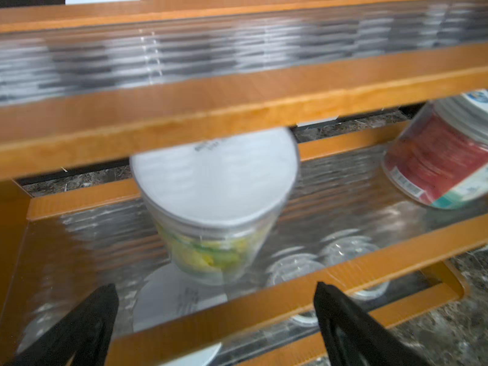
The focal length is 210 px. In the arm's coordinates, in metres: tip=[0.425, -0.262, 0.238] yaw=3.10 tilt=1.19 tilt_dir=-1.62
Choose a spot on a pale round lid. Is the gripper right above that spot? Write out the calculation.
Pale round lid: pixel (216, 182)
Spot straight below the gripper: (214, 317)
Offset right in the picture ≈ -0.001 m
Offset up in the picture ≈ 0.033 m
Picture right, in the arm's axes = (cos(yaw), sin(yaw)) = (cos(3.10), sin(3.10)) = (-0.999, 0.042)
Picture up, in the arm's axes = (-sin(yaw), cos(yaw)) = (-0.042, -0.999)
Move = offset right × picture right + offset up × picture up = -0.001 × (-0.999, 0.042) + 0.033 × (-0.042, -0.999) = (0.000, -0.033) m
Target = tip + move = (0.425, -0.262) + (0.000, -0.033) = (0.425, -0.295) m
Length of the move = √(0.000² + (-0.033)²) = 0.033 m
Lined up (within 0.02 m)? 0.033 ≥ 0.02, so no
